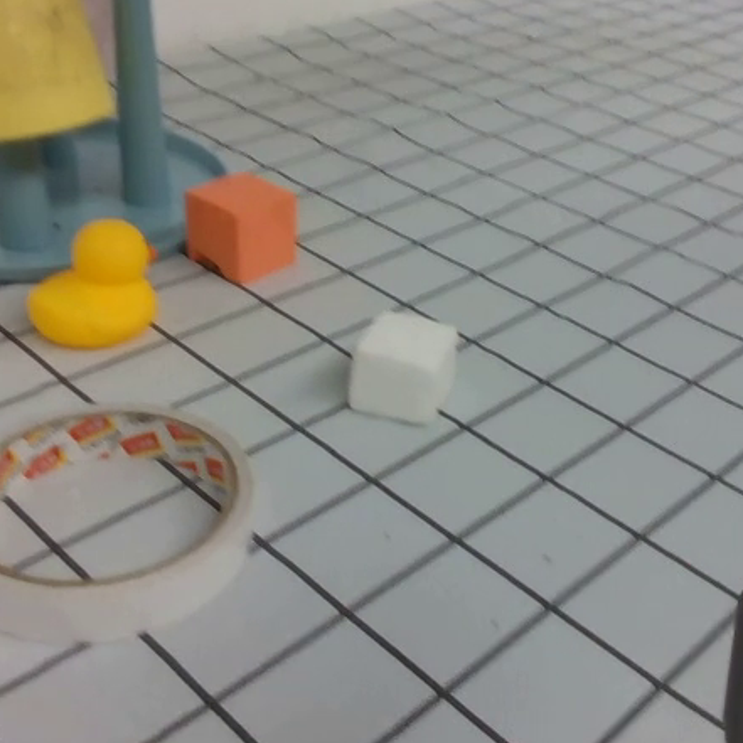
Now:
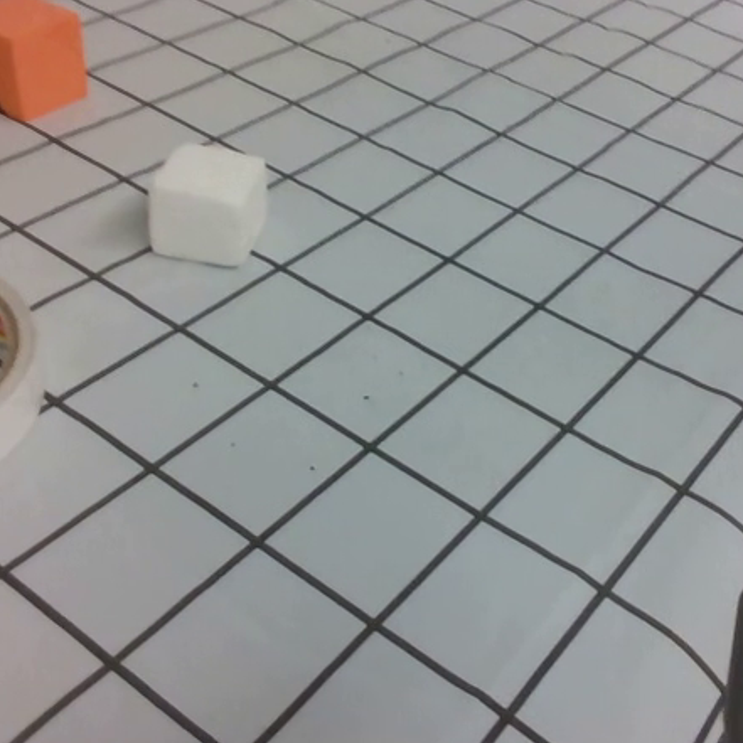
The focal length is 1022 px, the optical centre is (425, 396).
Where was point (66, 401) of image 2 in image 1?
[272, 544]
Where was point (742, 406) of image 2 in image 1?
out of view
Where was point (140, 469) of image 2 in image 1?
[336, 613]
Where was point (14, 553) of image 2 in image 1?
[223, 685]
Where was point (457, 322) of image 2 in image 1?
[634, 489]
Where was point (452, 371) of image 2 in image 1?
[630, 537]
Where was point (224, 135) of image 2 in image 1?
[414, 301]
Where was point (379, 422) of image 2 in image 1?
[560, 582]
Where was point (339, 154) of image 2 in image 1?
[519, 321]
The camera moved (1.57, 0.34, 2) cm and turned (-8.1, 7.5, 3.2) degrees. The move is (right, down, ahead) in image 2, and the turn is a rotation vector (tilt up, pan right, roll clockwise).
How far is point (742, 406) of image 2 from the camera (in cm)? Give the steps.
Same point in image 1: out of view, so can't triangulate
Depth ≈ 34.5 cm
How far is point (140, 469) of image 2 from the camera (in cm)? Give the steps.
Same point in image 1: (336, 613)
Lens distortion: small
Corrected for the turn = (336, 613) rotated by (8.1, -7.5, -3.2) degrees = (210, 476)
Disparity in x = 210 - 140 = 70 px
Pixels from centre = 210 - 425 = -215 px
Depth = (focal length · move right - pixels from centre · move ahead) / disparity = (1022 · 1.57 - (-215) · 2) / 70 = (1604.54 - (-430)) / 70 = 2034.54 / 70 = 29.1 cm
